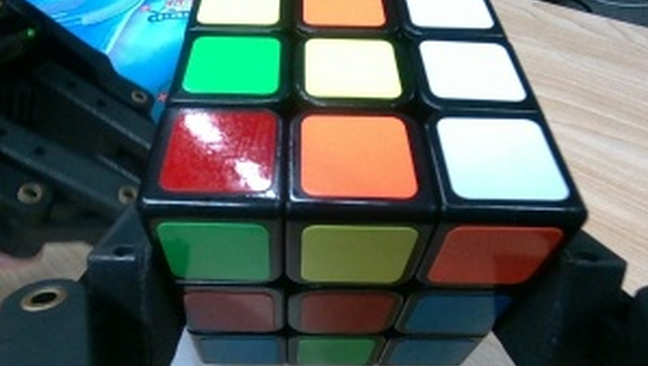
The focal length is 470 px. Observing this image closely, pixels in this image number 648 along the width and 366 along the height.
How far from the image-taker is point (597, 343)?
0.07 metres

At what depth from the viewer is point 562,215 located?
0.209ft

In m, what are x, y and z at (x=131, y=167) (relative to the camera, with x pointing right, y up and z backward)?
(-0.058, 0.005, -0.137)

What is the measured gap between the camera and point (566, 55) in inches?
13.48

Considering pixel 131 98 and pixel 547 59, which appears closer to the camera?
pixel 131 98

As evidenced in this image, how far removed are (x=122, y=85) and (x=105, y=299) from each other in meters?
0.10

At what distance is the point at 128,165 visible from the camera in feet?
0.45

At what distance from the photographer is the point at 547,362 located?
0.07 m

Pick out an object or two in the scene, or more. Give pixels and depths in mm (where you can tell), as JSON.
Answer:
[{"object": "pack", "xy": [139, 3], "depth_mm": 288}, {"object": "cube", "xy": [345, 146]}]

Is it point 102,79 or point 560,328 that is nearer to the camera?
point 560,328

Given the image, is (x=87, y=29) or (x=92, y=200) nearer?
(x=92, y=200)

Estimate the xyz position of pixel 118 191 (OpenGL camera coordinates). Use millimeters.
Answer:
(-51, -2, -112)

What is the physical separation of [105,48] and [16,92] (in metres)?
0.16

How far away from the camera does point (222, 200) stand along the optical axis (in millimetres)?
61

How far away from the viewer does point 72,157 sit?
4.42 inches

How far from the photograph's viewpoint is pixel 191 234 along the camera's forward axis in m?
0.06

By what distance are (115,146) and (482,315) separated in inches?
4.17

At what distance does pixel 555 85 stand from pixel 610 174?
0.274 ft
